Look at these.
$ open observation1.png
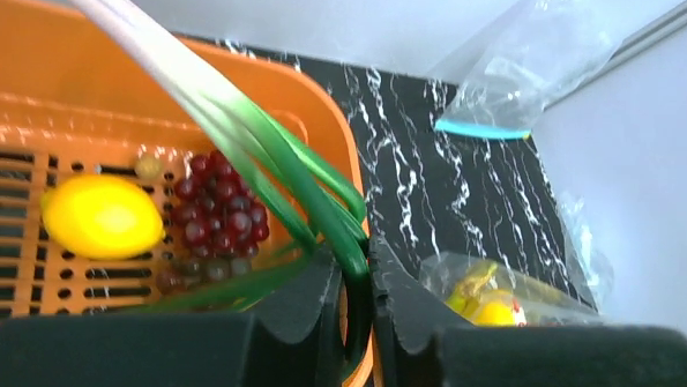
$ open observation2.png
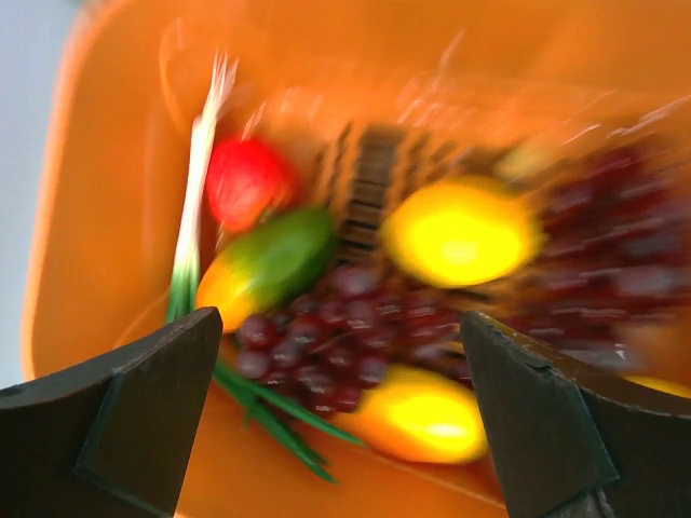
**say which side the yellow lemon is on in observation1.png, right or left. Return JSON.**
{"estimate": "left"}

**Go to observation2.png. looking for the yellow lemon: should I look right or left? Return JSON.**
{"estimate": "right"}

